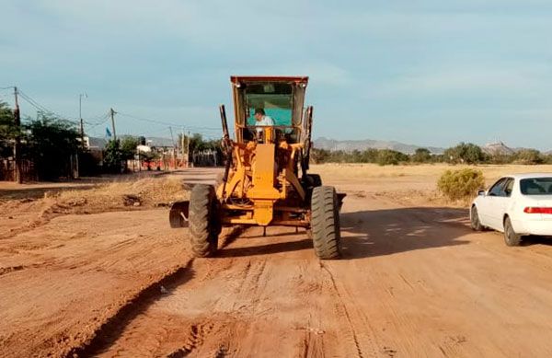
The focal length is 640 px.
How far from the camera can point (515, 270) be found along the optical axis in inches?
425

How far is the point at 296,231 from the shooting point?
16047mm

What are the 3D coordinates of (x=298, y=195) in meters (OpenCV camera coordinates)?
(0.45, 0.33, 12.73)

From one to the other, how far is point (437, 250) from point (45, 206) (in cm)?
1514

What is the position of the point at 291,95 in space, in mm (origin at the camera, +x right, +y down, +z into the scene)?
(330, -1819, 13961)

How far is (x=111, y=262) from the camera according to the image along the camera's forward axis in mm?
11156

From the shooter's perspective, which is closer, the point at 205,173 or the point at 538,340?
the point at 538,340

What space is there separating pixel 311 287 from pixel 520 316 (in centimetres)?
293

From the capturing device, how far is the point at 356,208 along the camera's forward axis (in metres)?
23.9

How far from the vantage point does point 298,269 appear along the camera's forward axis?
10.9 meters

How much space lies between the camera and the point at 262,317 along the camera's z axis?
7586 mm

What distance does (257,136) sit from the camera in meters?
13.6

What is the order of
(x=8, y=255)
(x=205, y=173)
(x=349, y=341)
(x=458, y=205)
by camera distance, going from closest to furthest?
1. (x=349, y=341)
2. (x=8, y=255)
3. (x=458, y=205)
4. (x=205, y=173)

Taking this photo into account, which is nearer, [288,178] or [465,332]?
[465,332]

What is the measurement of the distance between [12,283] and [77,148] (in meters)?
44.6

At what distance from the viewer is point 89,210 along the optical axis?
872 inches

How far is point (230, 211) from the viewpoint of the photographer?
12477mm

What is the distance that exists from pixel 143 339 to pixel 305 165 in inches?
298

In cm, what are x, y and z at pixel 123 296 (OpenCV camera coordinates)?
(-197, 152, 830)

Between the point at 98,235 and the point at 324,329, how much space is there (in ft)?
31.1

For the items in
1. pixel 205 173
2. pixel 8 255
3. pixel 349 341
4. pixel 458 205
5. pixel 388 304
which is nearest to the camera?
pixel 349 341

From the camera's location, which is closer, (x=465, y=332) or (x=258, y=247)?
(x=465, y=332)

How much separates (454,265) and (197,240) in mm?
4601
